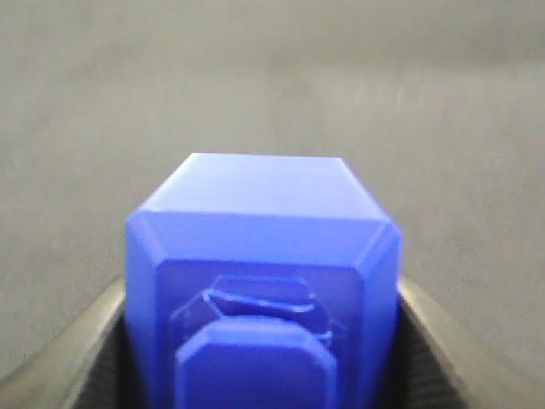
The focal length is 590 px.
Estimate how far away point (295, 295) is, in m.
0.094
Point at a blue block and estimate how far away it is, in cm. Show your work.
Position in the image: (262, 258)
Endpoints: (125, 312), (395, 317)
Size in pixels = sqrt((395 - 125)^2 + (317 - 312)^2) = 270 px
True size: about 4.7 cm
Depth = focal length * true size / size in pixels = 590 * 4.7 / 270 = 10.3 cm
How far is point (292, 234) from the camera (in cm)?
10.0
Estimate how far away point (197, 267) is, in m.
0.094
